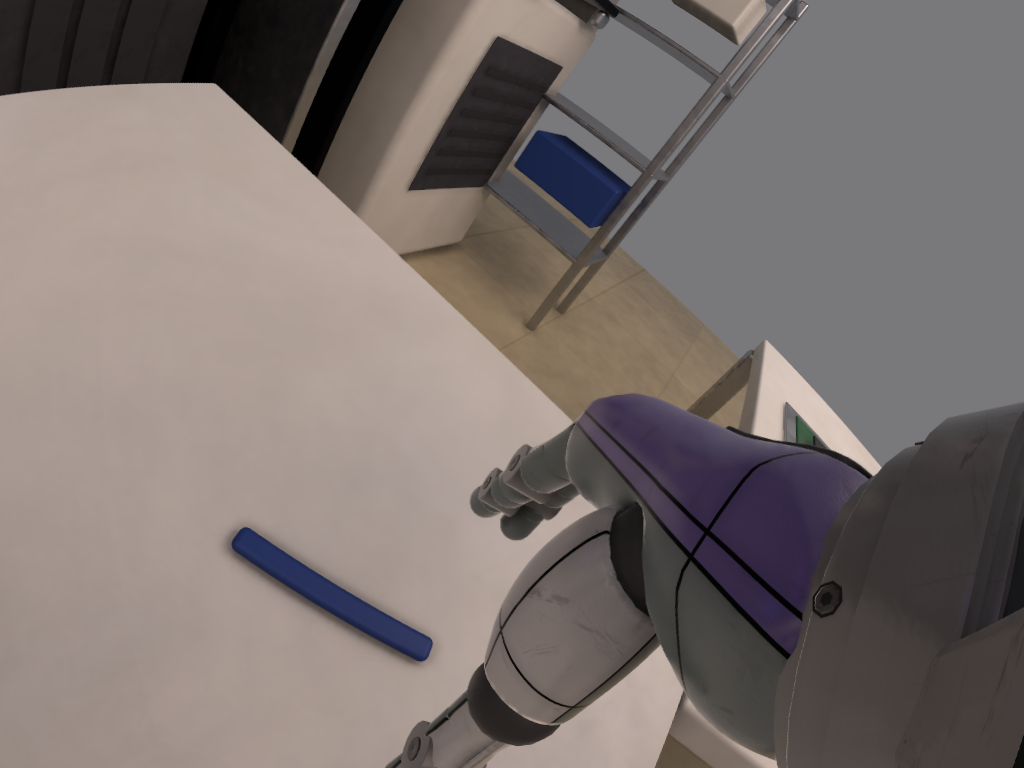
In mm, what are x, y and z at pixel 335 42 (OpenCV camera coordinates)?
(-436, -843, 1050)

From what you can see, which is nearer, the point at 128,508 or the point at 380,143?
the point at 128,508

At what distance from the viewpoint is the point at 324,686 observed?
0.250 metres

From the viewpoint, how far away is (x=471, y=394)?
0.498m

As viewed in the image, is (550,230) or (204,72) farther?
(550,230)

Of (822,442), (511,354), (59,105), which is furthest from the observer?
(511,354)

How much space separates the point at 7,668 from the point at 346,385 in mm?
329

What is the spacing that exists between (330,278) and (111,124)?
0.382 meters

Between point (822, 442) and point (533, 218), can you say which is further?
point (533, 218)

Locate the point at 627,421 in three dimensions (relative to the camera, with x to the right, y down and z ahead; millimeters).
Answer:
(25, 8, 112)

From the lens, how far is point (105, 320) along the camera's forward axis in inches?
12.37

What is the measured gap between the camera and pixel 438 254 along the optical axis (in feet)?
7.256

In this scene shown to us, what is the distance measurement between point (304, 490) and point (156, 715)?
18.0cm

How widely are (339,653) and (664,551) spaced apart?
0.269 meters

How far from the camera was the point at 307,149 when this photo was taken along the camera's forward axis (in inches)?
53.29

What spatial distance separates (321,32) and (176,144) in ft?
2.529

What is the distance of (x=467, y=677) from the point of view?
0.301m

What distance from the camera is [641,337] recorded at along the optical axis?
2809 mm

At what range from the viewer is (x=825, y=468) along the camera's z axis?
6.6 centimetres

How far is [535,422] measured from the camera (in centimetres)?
52.3

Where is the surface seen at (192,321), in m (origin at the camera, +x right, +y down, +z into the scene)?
(-0.258, -0.050, 0.366)

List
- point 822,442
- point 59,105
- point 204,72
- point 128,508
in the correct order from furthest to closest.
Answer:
point 204,72
point 822,442
point 59,105
point 128,508

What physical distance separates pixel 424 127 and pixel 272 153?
988mm
